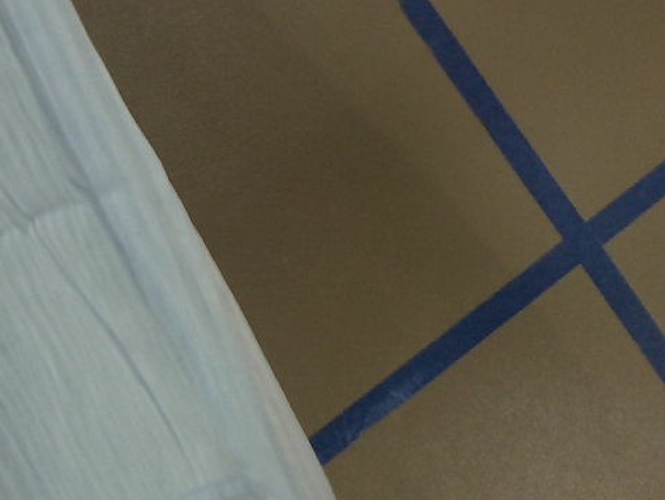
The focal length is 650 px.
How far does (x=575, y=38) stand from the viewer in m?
0.234

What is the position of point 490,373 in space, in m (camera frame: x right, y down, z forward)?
(0.053, 0.042, 0.228)

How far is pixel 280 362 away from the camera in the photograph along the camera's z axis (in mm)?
216

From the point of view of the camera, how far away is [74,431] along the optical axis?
19.8 centimetres

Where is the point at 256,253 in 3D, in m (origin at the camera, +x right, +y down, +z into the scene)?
(-0.025, 0.001, 0.215)

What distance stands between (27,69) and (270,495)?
0.483 ft

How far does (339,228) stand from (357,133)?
33 millimetres

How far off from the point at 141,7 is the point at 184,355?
11.4 cm

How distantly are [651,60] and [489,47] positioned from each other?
0.060 metres

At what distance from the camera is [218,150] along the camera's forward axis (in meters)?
0.213

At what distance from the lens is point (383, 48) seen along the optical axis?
0.223 metres

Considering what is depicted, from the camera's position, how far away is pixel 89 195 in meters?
0.198

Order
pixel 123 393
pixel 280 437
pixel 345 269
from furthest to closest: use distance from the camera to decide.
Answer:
pixel 345 269, pixel 123 393, pixel 280 437

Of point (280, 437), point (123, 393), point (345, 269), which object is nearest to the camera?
point (280, 437)

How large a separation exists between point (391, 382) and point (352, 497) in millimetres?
40

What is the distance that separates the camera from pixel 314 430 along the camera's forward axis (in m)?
0.218

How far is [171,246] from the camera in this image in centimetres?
19.4

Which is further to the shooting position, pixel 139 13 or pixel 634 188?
pixel 634 188

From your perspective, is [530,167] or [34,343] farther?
[530,167]

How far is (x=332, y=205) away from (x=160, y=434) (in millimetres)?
90

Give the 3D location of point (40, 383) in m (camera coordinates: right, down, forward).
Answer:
(-0.090, 0.041, 0.198)

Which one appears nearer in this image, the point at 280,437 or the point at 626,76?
the point at 280,437

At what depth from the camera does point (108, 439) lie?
0.197 meters
